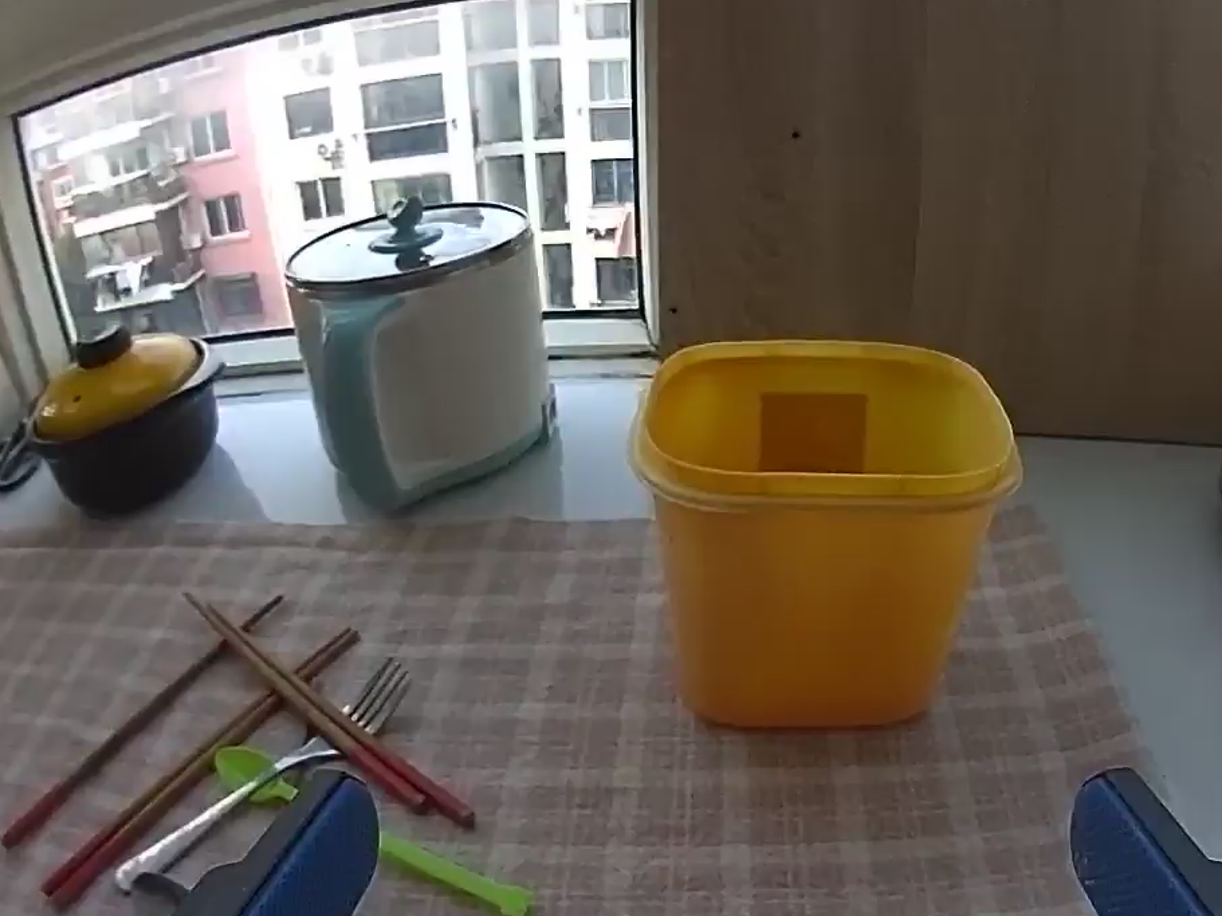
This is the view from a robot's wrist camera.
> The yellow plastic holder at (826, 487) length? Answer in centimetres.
17.2
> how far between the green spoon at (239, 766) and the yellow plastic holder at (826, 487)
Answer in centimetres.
29.5
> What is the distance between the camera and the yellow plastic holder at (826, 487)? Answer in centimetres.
27.3
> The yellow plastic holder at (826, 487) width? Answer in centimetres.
11.9
